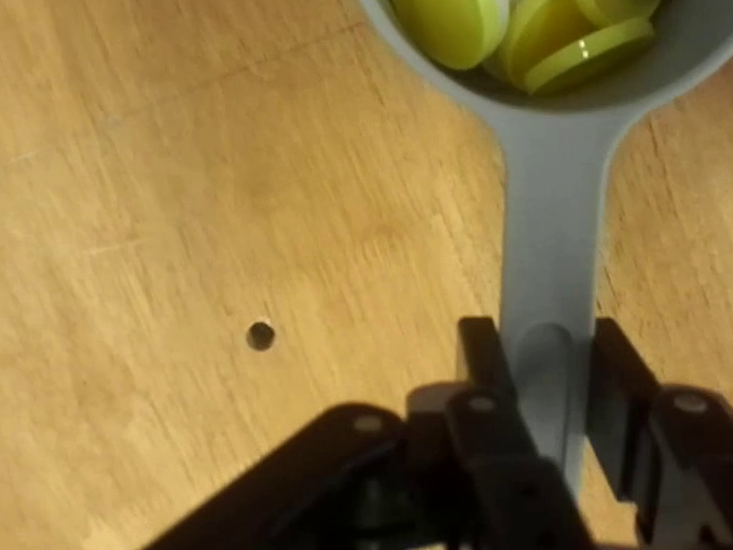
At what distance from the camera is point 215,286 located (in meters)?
0.256

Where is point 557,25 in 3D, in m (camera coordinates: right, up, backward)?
(0.042, 0.055, -0.171)

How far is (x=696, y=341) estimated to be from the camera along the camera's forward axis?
0.873 ft

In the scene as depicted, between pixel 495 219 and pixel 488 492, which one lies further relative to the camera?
pixel 495 219

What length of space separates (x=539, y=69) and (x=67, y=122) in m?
0.149

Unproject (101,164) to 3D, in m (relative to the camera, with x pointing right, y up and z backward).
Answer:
(-0.082, 0.034, -0.247)

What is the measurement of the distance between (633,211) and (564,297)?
0.117 metres

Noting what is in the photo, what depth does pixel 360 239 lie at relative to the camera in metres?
0.255

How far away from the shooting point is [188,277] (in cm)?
25.5

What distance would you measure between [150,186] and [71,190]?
24mm

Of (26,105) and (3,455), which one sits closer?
(26,105)

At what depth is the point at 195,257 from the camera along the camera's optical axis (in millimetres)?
254

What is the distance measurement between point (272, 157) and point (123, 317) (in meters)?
0.071

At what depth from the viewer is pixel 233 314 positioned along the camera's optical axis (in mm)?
258

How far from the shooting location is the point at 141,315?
0.844 feet

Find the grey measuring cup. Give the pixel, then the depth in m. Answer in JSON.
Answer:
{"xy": [556, 190], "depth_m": 0.147}

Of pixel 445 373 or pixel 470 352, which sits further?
pixel 445 373

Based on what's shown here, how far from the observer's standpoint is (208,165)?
248 mm
